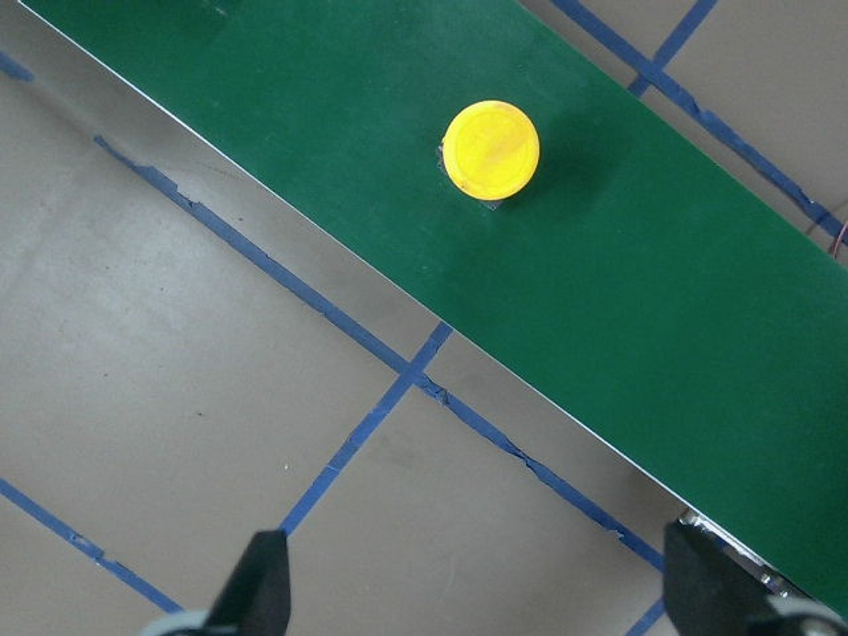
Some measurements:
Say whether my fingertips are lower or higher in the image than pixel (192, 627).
Higher.

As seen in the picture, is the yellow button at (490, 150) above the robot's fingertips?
Yes.

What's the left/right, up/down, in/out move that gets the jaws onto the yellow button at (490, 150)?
Right 1.7 centimetres, up 12.0 centimetres, forward 13.2 centimetres.

